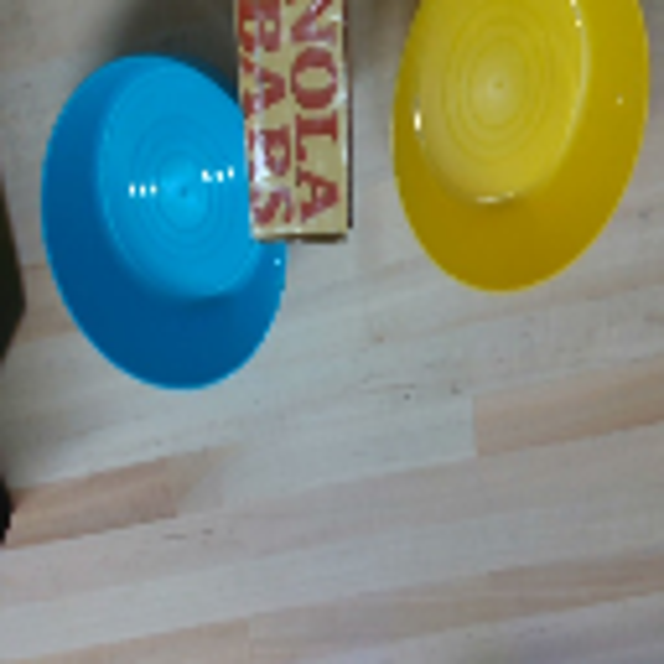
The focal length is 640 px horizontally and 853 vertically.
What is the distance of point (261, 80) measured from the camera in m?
0.194

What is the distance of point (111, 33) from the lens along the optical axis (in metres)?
0.298

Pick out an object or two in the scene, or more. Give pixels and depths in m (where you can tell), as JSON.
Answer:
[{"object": "tabletop", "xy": [365, 495]}, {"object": "granola bar", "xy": [293, 116], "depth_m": 0.197}, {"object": "glossy blue bowl", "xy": [163, 220]}, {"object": "glossy yellow bowl", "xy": [521, 132]}]

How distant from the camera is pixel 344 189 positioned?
0.203m

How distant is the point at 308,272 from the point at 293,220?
4.96 inches

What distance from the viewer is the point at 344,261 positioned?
1.083 feet

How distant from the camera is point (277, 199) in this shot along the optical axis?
20.4 cm

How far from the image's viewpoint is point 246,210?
317mm

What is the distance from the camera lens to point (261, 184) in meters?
0.203

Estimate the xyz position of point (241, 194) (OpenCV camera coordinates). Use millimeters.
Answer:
(-45, -50, 315)

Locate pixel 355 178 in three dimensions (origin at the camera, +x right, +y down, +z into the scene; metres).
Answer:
(0.011, -0.056, 0.317)

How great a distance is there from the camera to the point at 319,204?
204 millimetres
